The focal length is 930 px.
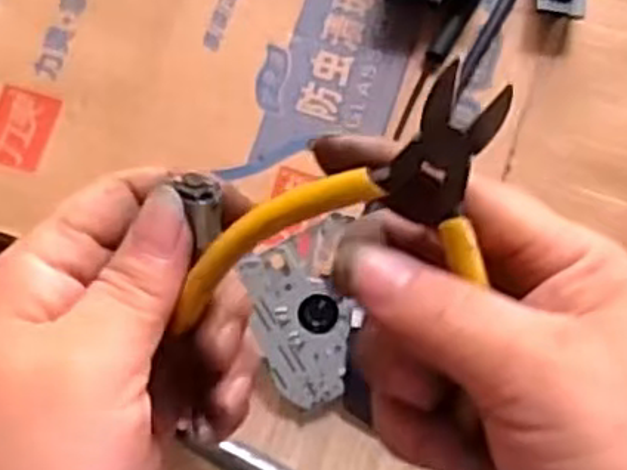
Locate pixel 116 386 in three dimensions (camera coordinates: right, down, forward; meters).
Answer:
(-0.050, 0.039, 0.247)

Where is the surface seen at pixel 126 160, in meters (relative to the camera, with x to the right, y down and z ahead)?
(-0.144, -0.058, 0.756)

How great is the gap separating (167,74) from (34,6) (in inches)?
4.71

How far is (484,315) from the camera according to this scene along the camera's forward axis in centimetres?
22.7

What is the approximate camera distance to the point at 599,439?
0.214 m

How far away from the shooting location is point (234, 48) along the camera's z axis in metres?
0.762

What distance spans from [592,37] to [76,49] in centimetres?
41.1

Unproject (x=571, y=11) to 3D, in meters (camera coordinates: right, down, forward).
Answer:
(0.202, -0.175, 0.714)

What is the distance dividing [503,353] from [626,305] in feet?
0.135

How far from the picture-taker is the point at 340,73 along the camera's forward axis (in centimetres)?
75.4

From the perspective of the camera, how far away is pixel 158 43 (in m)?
0.767

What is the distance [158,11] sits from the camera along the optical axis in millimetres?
771

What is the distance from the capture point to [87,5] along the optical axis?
779 millimetres

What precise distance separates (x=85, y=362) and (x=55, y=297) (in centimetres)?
2.4

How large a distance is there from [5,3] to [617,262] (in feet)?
2.147

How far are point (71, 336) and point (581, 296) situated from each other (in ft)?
0.434

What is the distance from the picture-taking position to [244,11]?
76.6 centimetres

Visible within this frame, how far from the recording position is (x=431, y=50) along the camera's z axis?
743 mm
